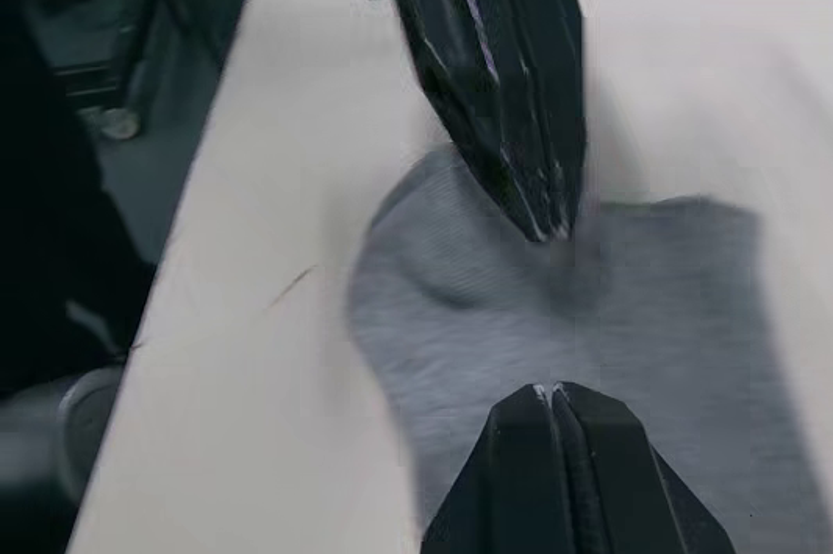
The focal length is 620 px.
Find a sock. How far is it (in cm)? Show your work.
Pixel: (641, 311)
Opposite edges: (350, 323), (788, 395)
Size in the image = sqrt((788 - 350)^2 + (395 - 323)^2) = 444 px
True size: about 11.0 cm
Distance = focal length * true size / size in the image = 620 * 11.0 / 444 = 15.4 cm
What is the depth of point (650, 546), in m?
0.061
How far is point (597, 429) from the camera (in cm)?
7.5
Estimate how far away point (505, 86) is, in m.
0.106
